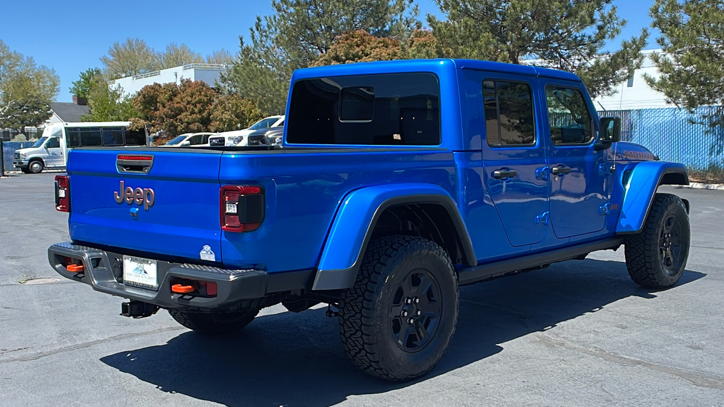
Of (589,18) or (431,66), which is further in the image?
(589,18)

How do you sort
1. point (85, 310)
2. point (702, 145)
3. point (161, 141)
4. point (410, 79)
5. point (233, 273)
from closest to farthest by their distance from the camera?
point (233, 273)
point (410, 79)
point (85, 310)
point (702, 145)
point (161, 141)

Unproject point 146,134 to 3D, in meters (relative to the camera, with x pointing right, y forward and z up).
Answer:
(-11.89, 40.19, 3.80)

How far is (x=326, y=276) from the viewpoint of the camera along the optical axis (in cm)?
416

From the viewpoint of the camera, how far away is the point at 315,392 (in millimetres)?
4473

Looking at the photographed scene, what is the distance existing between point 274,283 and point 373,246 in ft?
2.57

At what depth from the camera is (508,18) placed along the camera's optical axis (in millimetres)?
24750

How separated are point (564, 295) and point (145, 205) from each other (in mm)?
4431

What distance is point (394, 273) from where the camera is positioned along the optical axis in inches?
173

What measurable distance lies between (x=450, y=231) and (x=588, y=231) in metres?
1.95

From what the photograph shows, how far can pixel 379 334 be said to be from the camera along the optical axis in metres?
4.30

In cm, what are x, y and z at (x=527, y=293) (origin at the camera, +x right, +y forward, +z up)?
(164, 723, -89)

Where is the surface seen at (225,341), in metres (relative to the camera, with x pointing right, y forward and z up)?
(-1.05, 5.61, -1.06)

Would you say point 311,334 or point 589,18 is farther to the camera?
point 589,18

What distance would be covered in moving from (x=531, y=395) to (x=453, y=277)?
89 cm

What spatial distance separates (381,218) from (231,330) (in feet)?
5.60

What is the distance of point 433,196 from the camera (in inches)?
182

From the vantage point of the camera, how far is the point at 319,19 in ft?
121

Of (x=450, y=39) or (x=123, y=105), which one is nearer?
(x=450, y=39)

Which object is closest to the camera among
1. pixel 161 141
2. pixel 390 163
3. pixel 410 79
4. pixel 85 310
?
pixel 390 163

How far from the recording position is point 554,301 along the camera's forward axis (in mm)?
6887

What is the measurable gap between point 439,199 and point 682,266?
395 centimetres

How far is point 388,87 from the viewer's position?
5.62 m
